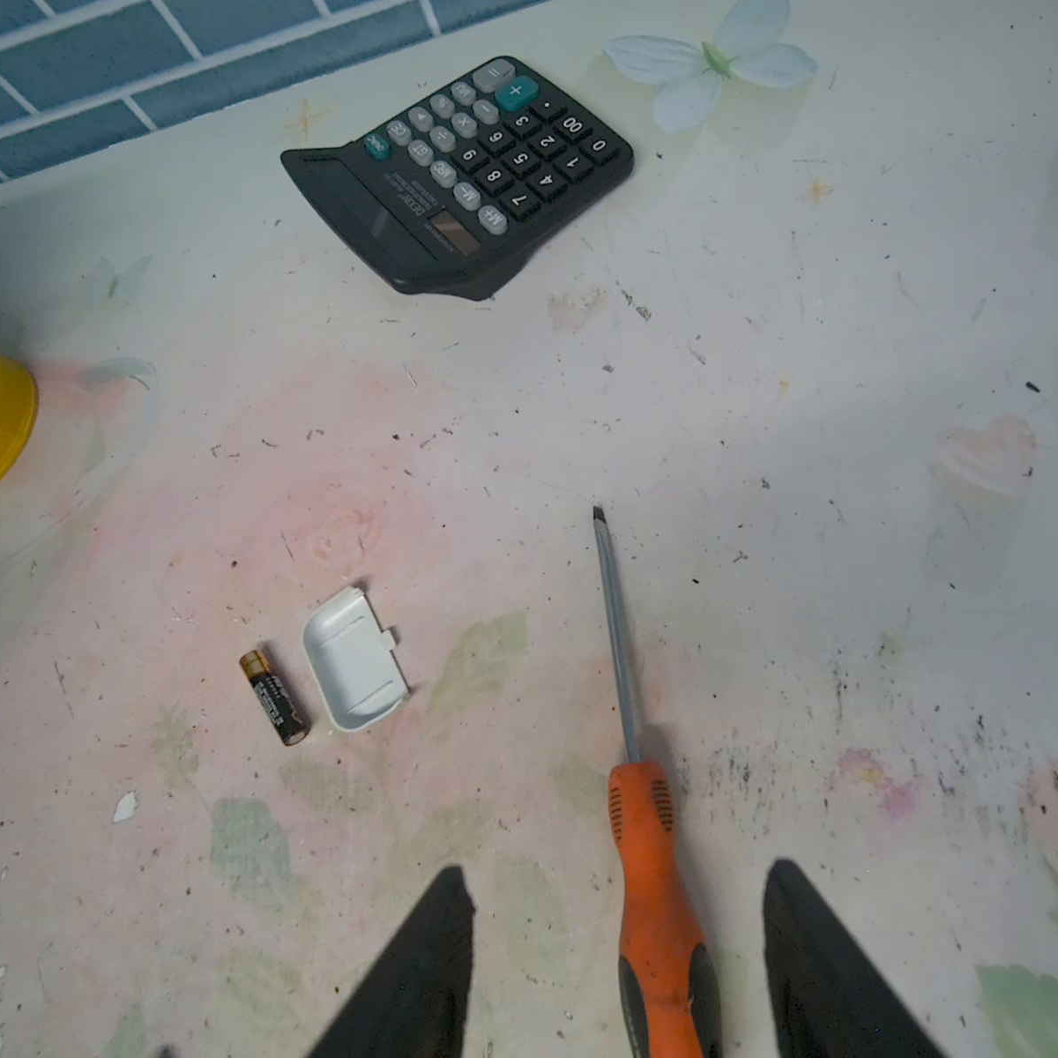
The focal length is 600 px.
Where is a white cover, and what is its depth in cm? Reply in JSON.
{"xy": [353, 673], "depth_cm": 25.8}
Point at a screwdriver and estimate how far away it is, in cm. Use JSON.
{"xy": [650, 852], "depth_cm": 20.1}
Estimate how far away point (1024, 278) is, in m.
0.262
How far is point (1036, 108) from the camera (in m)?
0.287
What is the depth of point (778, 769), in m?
0.221
